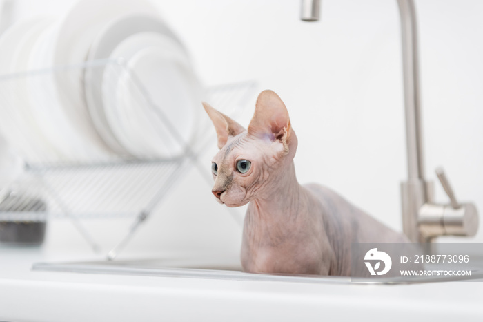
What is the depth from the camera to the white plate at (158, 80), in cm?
114.2
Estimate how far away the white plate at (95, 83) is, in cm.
112.7
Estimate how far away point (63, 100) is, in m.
1.133
